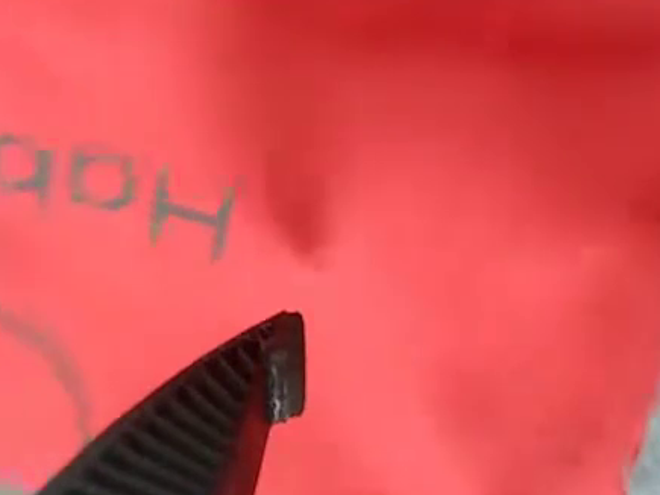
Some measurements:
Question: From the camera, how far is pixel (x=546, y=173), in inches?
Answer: Somewhere near 5.4in.

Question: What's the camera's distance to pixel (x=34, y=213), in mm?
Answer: Somewhere near 159mm.

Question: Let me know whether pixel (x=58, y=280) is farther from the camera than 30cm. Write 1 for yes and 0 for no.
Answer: 0

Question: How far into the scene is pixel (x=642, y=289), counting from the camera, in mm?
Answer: 143mm.

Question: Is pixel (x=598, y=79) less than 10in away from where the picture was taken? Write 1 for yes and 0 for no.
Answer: 1

